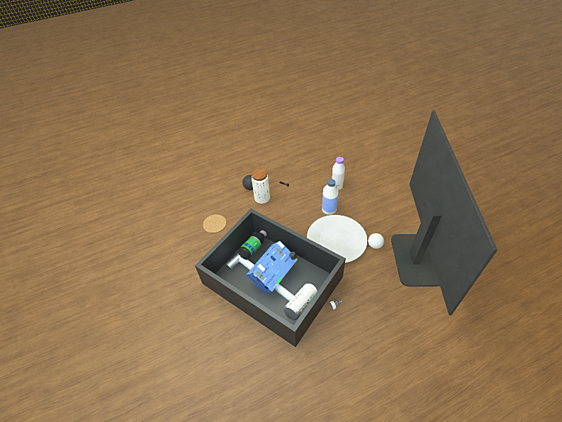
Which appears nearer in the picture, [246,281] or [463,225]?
[463,225]

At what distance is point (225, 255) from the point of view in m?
1.322

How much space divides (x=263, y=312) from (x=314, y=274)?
27.3cm

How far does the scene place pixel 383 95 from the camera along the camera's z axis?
6.634 ft

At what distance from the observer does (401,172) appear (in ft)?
5.305

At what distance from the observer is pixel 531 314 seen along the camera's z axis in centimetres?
116.8

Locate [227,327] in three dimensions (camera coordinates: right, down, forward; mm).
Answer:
(-176, 379, 1185)

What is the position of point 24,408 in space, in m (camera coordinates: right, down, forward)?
(-0.745, 0.572, 1.053)

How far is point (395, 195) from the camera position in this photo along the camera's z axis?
1.530m

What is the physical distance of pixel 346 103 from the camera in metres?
1.985

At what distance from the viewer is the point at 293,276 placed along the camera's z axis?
129.5 cm

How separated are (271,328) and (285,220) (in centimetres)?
46.4

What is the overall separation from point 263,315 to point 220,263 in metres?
0.291

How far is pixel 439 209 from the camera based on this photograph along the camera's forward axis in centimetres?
111.0

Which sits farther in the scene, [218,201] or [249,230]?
[218,201]

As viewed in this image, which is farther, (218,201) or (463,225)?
(218,201)

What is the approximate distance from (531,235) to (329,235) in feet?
2.481
